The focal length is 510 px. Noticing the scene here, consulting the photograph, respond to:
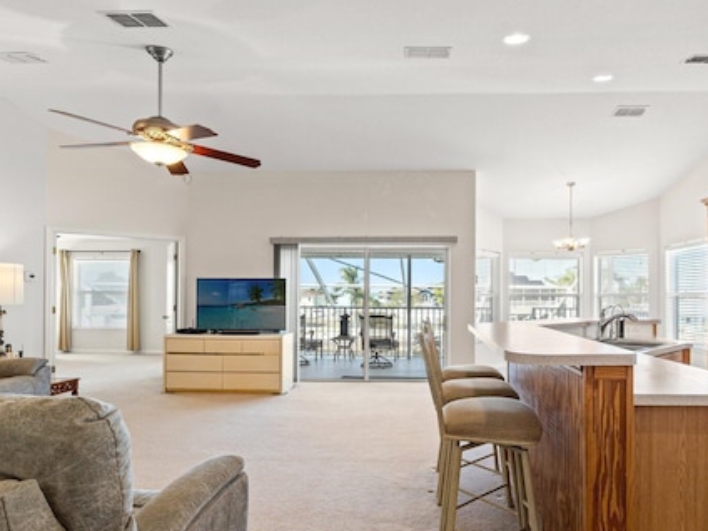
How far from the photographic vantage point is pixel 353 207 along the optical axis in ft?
23.1

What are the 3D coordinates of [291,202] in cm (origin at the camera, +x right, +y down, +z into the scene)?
(-82, -84, 719)

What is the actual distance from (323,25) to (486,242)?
5640 millimetres

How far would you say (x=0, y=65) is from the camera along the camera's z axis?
446cm

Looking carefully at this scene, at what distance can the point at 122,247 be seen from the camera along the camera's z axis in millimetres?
10785

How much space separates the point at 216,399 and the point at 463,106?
4182 mm

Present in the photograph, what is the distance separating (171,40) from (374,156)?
3.14m

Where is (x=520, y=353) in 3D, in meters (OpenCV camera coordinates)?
(0.57, 0.30, 1.68)

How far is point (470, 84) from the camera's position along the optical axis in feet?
14.5

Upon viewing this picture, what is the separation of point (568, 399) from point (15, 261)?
5890 millimetres

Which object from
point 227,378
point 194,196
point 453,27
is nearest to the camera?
point 453,27

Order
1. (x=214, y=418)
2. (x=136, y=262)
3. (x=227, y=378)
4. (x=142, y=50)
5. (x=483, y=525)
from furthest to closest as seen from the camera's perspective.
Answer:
(x=136, y=262)
(x=227, y=378)
(x=214, y=418)
(x=142, y=50)
(x=483, y=525)

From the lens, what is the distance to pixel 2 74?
466cm

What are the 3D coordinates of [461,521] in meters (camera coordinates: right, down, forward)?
(0.57, 1.35, 2.56)

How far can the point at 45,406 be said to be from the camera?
1.06m

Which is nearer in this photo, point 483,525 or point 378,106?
point 483,525

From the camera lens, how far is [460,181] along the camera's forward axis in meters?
6.80

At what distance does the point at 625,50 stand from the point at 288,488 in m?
3.72

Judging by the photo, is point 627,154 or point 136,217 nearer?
point 627,154

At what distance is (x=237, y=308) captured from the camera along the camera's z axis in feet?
21.9

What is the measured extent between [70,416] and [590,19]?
11.0 feet

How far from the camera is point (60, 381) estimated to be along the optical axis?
5409mm
